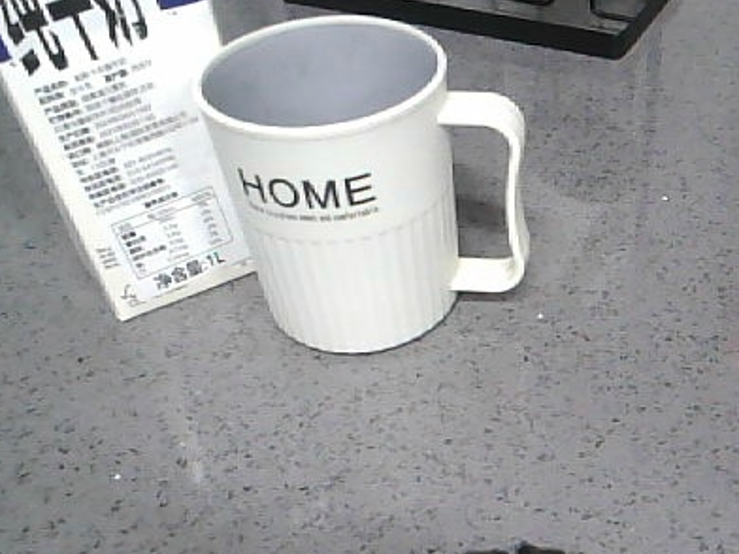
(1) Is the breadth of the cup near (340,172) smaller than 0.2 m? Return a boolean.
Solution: True
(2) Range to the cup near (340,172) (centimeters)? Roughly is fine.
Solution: Around 29 cm.
